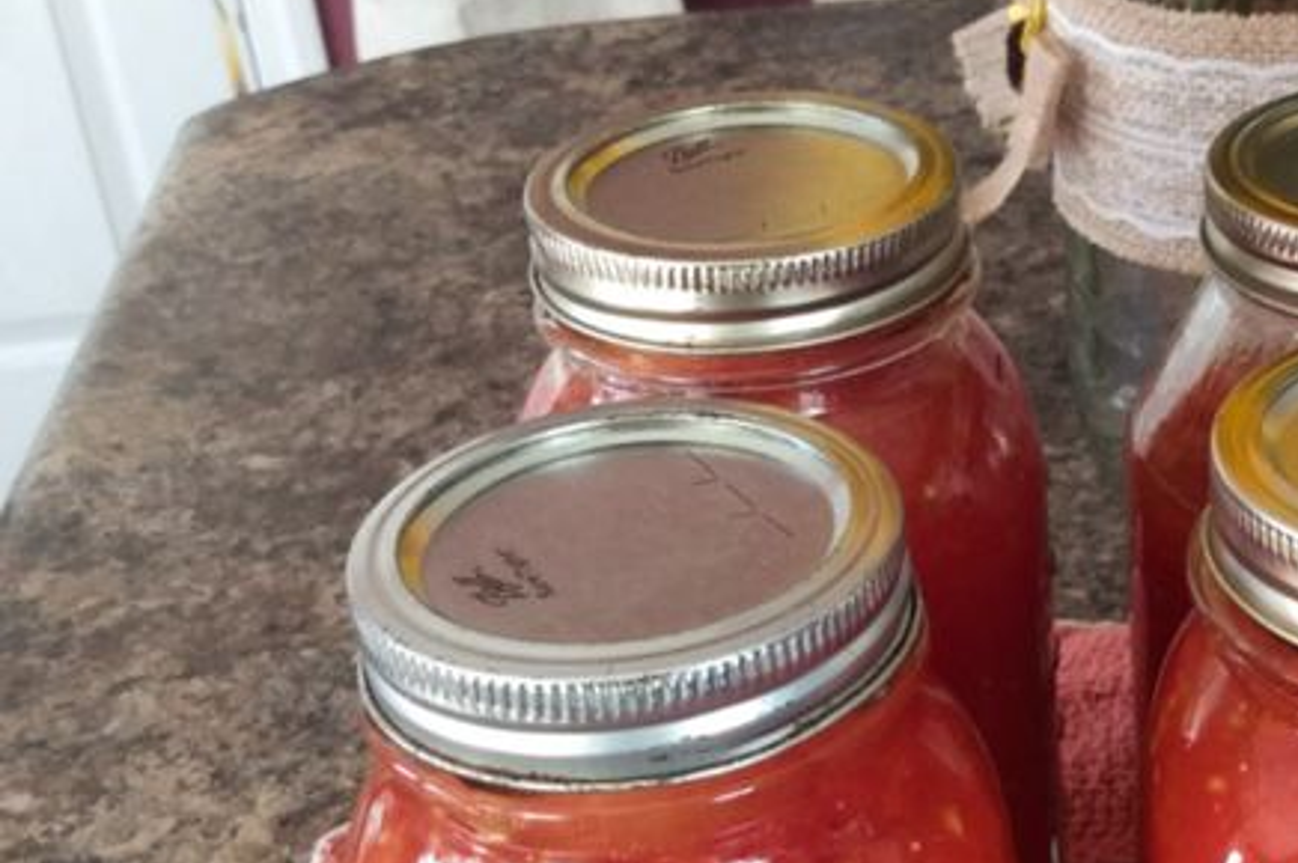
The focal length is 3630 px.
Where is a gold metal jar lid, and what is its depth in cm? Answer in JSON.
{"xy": [632, 593], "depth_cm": 56.5}
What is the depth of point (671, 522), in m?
0.58
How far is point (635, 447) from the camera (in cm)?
59.8
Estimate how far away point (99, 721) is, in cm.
81.5
